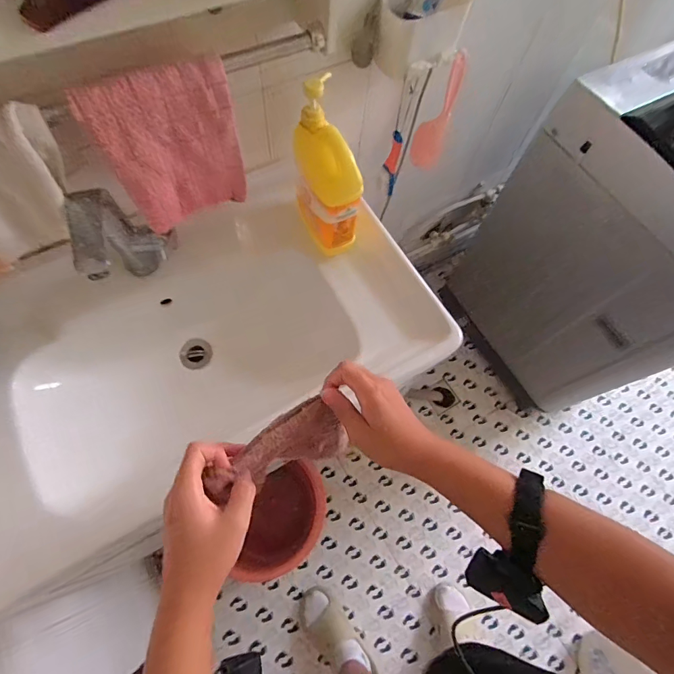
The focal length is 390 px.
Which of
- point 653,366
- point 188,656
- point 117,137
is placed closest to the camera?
point 188,656

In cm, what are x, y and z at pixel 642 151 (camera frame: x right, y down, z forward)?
(52.7, -32.0, 67.6)

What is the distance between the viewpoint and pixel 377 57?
2.026ft

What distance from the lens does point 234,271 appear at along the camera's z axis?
0.748 m

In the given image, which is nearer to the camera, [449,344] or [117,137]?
[117,137]

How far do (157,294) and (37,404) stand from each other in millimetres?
246

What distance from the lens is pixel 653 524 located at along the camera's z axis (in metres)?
1.182

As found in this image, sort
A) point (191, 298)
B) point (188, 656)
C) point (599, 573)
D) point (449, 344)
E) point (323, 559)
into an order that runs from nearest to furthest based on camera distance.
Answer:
point (188, 656) < point (599, 573) < point (449, 344) < point (191, 298) < point (323, 559)

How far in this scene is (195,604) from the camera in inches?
12.20

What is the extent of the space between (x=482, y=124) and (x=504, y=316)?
1.831ft

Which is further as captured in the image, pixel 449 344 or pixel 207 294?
pixel 207 294

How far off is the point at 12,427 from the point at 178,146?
46.5 centimetres

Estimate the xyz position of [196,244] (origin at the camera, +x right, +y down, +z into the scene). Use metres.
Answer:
(-0.250, -0.165, 0.697)

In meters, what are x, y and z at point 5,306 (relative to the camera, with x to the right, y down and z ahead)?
(-0.484, -0.045, 0.571)

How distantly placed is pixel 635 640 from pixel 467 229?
1.256m

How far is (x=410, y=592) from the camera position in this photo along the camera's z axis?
1108 millimetres

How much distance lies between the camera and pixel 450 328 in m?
0.633

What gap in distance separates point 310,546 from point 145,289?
34.74 inches

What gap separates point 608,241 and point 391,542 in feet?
3.200

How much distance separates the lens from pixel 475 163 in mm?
1121

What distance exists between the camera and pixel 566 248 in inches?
37.94

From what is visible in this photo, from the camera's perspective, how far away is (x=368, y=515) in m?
1.193

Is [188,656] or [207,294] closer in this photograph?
[188,656]
